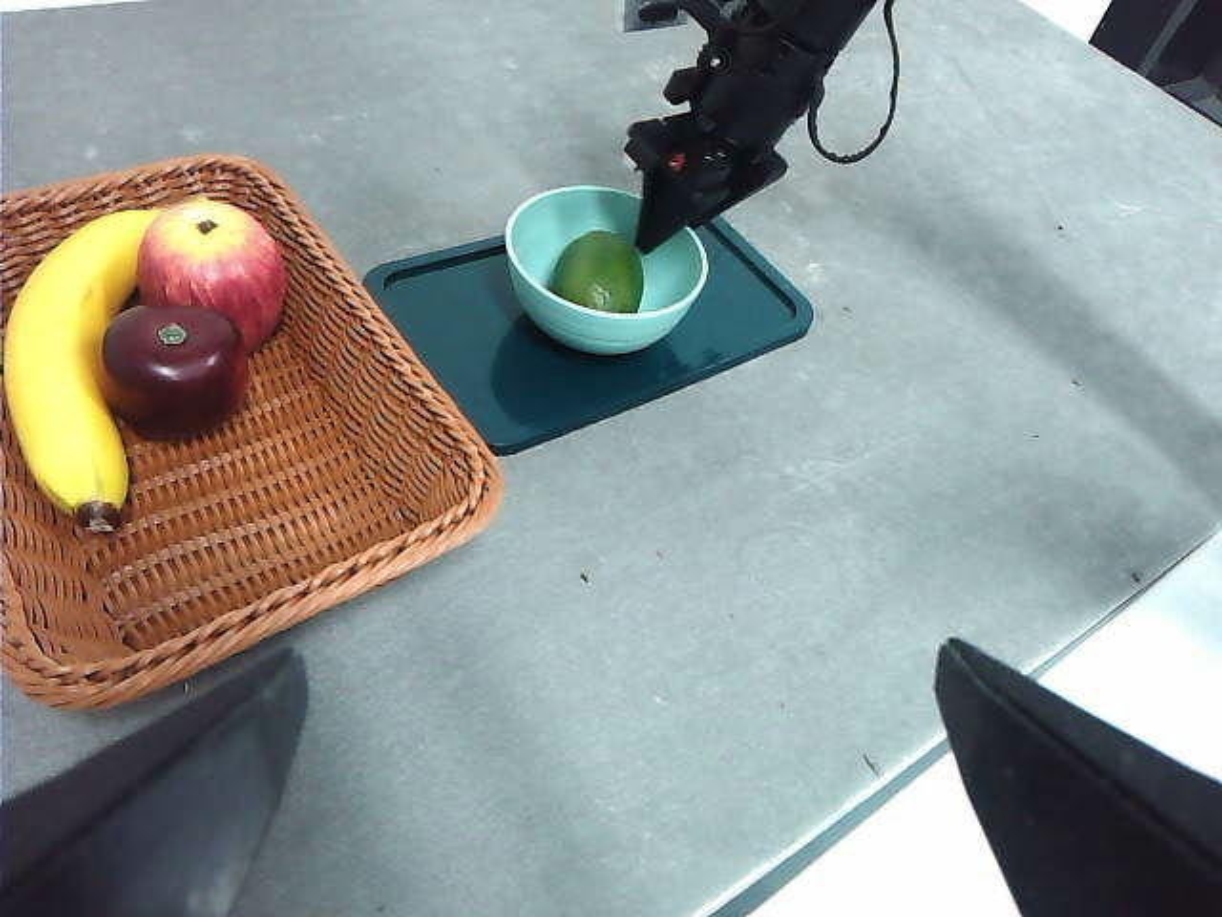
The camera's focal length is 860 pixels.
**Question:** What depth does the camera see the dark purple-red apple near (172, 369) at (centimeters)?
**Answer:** 38.4 cm.

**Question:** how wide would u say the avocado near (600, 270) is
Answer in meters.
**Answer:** 0.051 m.

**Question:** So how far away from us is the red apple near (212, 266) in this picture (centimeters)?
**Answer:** 41.7 cm.

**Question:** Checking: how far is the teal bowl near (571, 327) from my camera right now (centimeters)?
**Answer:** 48.4 cm.

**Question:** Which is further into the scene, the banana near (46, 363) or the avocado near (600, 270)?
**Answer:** The avocado.

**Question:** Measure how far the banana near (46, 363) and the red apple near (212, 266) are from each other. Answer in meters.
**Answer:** 0.084 m.

